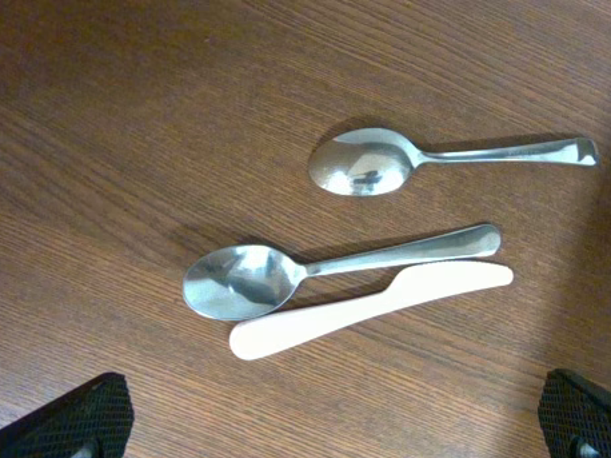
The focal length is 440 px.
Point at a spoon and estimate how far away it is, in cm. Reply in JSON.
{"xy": [366, 162], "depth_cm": 26.5}
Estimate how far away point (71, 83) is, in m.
0.264
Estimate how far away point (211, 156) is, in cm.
26.6
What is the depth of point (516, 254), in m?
0.276
